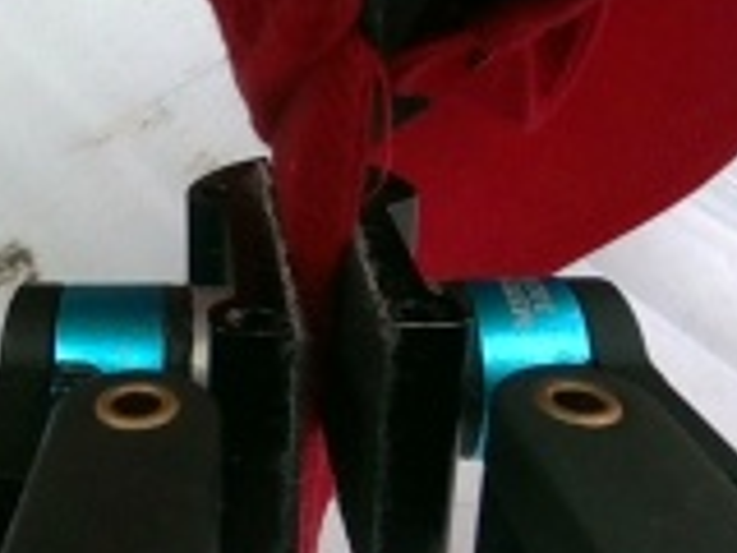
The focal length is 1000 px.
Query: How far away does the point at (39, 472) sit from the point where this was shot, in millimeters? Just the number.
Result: 61
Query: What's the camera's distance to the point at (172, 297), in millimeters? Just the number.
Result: 86
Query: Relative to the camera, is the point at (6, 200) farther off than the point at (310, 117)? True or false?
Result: True
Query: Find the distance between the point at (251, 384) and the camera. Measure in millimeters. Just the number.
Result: 82
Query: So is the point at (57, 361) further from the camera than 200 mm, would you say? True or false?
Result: False
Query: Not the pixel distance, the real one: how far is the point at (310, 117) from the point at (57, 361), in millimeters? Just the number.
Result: 30
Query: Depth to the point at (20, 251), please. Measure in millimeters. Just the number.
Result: 308
